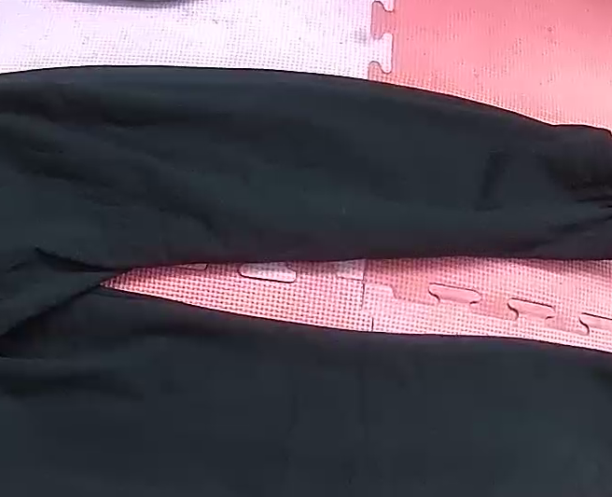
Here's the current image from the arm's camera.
Input: Compute the norm of the vector from the surface at 305,367 to the surface at 412,121. (in meters) A rough figure will do.
Output: 0.25
Input: What's the z-distance of the surface at 79,212 from the camera? (in meters) A rough figure will do.
Output: 0.57
Input: What's the camera's distance to the surface at 412,121? (in meters) A rough figure will do.
Output: 0.63
Input: Compute the depth of the surface at 314,449 in camera coordinates. (in meters) A rough figure will do.
Output: 0.55
Input: please estimate depth for the surface at 584,202
(in meters) A rough figure will do.
Output: 0.62
Input: What's the depth of the surface at 436,251 in this frame? (in meters) A rough figure will do.
Output: 0.60
Input: Depth to the surface at 219,440, please. (in meters) A rough figure will do.
Output: 0.54
